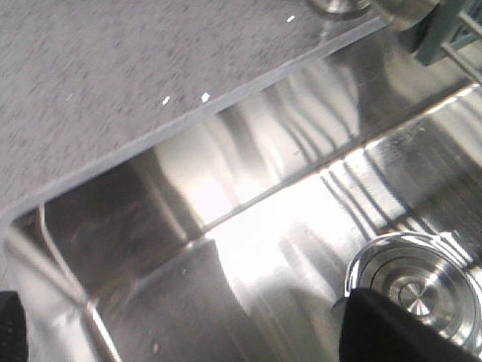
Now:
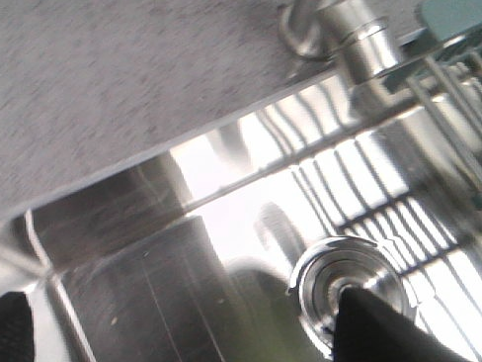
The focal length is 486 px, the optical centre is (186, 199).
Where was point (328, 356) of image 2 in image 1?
hidden
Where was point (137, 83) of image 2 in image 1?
[164, 57]
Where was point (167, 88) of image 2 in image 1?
[194, 59]
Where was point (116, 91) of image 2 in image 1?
[142, 67]
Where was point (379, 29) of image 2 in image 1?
out of view
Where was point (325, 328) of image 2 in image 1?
hidden
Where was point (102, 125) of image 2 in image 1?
[130, 99]
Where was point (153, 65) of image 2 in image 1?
[179, 40]
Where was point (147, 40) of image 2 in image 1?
[172, 18]
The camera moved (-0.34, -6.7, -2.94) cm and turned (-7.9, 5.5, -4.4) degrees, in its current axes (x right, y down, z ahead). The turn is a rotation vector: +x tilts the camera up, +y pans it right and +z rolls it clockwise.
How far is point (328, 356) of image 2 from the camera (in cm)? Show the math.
In image 1: hidden, so can't triangulate
Depth by eye ≈ 37.7 cm
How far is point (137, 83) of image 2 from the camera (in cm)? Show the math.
In image 1: (164, 57)
Lens distortion: small
Without the rotation = (164, 57) rotated by (7.9, -5.5, 4.4) degrees = (129, -24)
Shift in y = -24 - 83 = -107 px
Pixels from centre = -24 - 199 = -223 px
Depth = (focal length · move down - pixels from centre · move ahead) / shift = (486 · (-6.7) - (-223) · (-2.94)) / (-107) = (-3256.2 - 655.62) / (-107) = -3911.82 / (-107) = 36.6 cm
